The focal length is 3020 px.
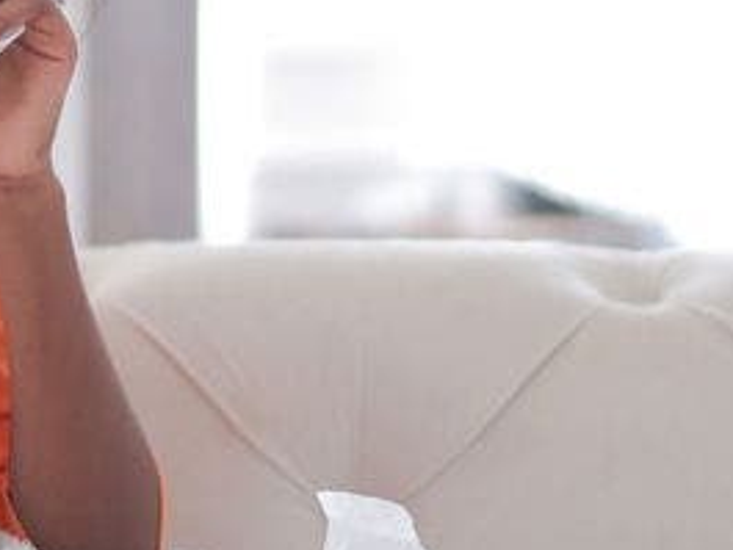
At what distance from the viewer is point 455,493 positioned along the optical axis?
1.74 m

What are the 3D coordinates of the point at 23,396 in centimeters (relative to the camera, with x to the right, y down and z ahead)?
(-17, 6, 149)

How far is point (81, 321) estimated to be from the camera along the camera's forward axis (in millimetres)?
1497

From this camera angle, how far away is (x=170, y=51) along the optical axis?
2.10m

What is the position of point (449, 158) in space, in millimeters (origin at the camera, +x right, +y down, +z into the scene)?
(175, -248, 6477)

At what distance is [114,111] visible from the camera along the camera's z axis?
2.10 meters

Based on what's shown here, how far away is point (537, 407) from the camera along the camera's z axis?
1.75m

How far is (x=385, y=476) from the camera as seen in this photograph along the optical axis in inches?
68.5

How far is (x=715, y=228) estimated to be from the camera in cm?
634

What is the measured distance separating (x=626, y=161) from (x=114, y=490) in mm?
4976

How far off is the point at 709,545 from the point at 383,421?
195 millimetres

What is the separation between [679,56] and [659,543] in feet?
15.5

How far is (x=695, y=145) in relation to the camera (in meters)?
6.40

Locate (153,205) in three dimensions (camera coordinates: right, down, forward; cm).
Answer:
(-15, -5, 211)

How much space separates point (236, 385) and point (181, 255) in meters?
0.10

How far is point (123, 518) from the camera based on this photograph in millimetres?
1510
